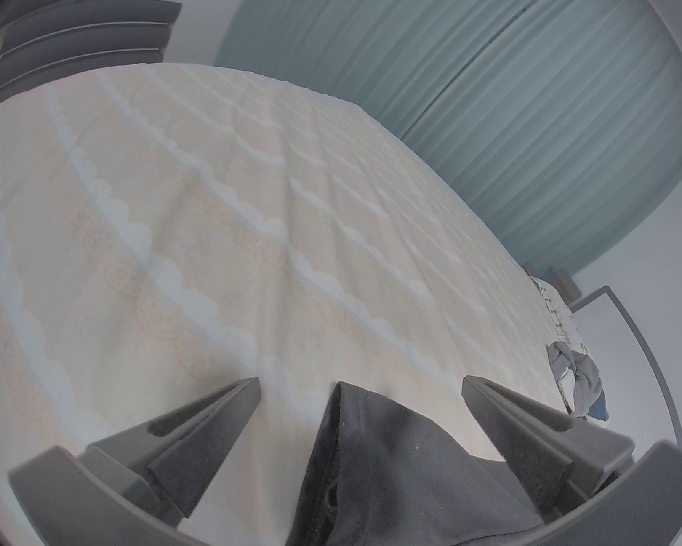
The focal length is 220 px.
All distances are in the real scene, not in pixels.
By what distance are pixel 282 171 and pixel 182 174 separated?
9.6cm

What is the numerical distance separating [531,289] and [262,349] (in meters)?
1.236

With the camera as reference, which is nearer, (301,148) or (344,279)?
(344,279)

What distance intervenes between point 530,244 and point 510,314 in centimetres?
137.6

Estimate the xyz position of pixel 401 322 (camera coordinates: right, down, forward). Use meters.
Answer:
(0.052, 0.043, 0.182)

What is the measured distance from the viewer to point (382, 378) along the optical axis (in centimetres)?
13.8

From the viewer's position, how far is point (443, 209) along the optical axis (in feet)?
1.794

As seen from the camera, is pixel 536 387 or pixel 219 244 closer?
pixel 219 244

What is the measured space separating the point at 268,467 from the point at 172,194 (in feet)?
0.558

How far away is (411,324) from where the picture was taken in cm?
18.7

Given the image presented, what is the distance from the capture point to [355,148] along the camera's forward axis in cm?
40.3

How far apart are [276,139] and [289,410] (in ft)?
0.930

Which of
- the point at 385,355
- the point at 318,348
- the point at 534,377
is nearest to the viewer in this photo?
the point at 318,348

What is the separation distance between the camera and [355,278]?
18.1 centimetres

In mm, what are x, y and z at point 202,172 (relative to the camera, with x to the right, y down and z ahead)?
(-113, -80, 152)

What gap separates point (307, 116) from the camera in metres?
0.381

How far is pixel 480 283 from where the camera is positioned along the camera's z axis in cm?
36.6

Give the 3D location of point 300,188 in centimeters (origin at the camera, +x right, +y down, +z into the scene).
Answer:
(-4.1, -8.5, 21.1)

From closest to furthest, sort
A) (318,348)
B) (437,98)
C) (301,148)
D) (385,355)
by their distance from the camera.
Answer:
(318,348) < (385,355) < (301,148) < (437,98)

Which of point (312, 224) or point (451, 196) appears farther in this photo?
point (451, 196)

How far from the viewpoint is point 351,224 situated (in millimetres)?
224

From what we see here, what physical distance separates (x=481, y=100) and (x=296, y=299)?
1501mm

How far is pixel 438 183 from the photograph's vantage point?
0.808m
